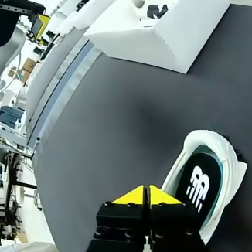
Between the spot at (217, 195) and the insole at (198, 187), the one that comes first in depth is the spot at (217, 195).
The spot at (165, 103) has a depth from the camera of 0.34 metres.
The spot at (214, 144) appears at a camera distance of 0.14 metres.
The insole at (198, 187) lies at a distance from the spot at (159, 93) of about 0.24 metres.
